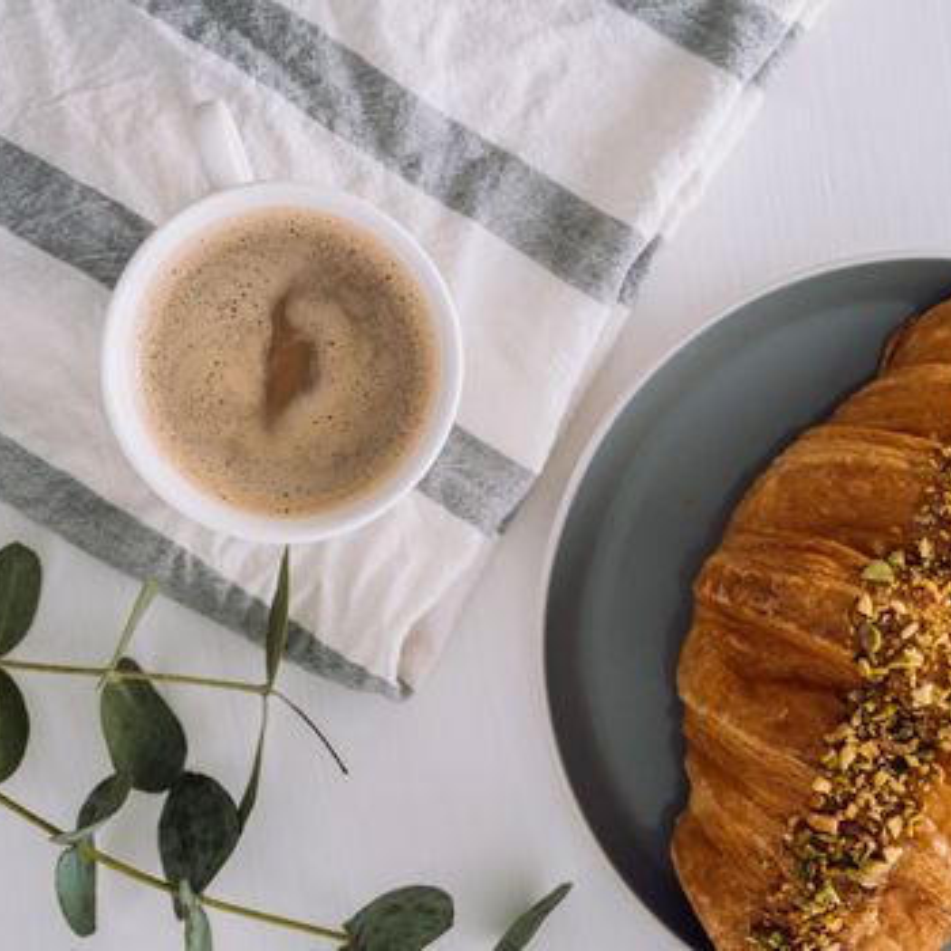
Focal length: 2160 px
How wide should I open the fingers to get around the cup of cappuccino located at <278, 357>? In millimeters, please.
92

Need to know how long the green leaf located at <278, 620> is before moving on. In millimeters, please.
35

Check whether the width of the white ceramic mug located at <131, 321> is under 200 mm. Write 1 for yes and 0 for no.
1

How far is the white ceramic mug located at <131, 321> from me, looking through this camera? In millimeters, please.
545

